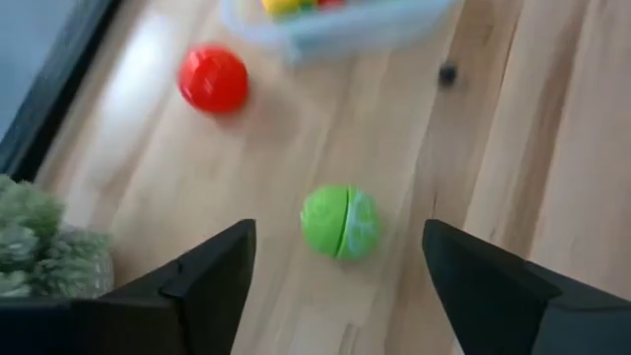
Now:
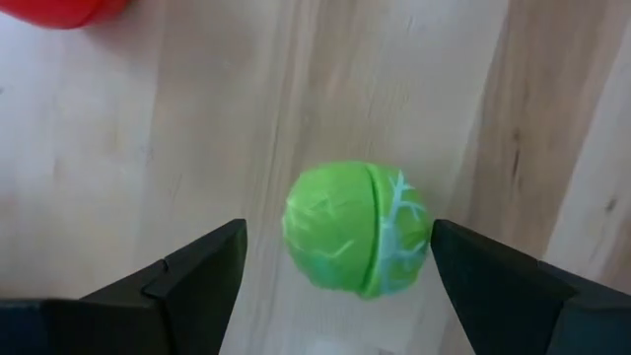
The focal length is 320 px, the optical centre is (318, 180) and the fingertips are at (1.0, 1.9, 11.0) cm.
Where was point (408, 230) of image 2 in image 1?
[363, 212]
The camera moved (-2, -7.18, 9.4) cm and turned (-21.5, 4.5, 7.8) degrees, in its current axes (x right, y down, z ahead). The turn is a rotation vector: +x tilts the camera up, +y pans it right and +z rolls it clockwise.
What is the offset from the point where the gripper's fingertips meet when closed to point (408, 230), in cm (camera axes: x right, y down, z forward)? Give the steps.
Match in image 1: (363, 212)
Lens distortion: small
With the camera's turn undone = (363, 212) rotated by (21.5, -4.5, -7.8) degrees = (334, 85)
Shift in y = 85 - 230 = -145 px
Pixels from centre = 85 - 180 = -95 px
Depth = (focal length × move down - pixels from centre × move ahead) / shift = (320 × (-7.18) - (-95) × 9.4) / (-145) = (-2297.6 - (-893)) / (-145) = -1404.6 / (-145) = 9.7 cm
Right of the camera = (x - centre x) × depth / focal length = (408 - 318) × 9.7 / 320 = 2.7 cm
Down from the camera = (y - centre y) × depth / focal length = (230 - 180) × 9.7 / 320 = 1.5 cm
From the fingertips = (right, down, depth) - fingertips = (2.7, 1.5, 9.7) - (1.0, 1.9, 11.0) = (1.7, -0.4, -1.3) cm
Between the fingers? yes
